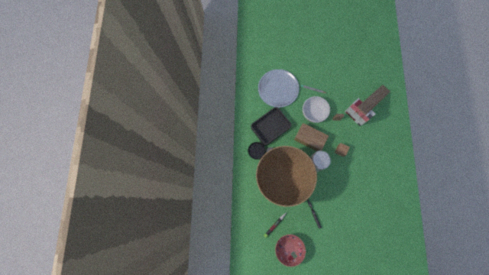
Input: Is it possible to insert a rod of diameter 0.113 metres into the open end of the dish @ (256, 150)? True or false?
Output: False.
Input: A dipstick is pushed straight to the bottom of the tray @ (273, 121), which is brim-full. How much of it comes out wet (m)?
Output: Approx. 0.026 metres.
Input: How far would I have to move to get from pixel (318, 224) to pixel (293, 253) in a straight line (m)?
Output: Approx. 0.143 metres.
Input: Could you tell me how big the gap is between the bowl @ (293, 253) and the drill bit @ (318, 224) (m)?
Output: Approx. 0.087 metres.
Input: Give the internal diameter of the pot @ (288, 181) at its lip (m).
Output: Approx. 0.199 metres.
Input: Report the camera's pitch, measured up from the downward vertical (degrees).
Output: Approx. 14°.
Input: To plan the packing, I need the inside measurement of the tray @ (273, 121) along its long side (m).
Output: Approx. 0.131 metres.
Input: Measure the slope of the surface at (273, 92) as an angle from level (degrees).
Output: Approx. 0°.
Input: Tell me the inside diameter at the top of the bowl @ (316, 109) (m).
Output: Approx. 0.103 metres.
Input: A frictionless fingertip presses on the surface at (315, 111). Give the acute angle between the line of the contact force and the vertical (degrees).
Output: Approx. 0°.
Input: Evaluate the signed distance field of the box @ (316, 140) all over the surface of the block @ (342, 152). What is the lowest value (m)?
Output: Approx. 0.054 metres.
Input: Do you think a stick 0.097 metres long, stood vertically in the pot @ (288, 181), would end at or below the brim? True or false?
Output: True.
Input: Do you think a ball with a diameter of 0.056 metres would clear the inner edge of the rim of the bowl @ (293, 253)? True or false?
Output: True.
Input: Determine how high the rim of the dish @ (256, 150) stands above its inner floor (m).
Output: Approx. 0.013 metres.
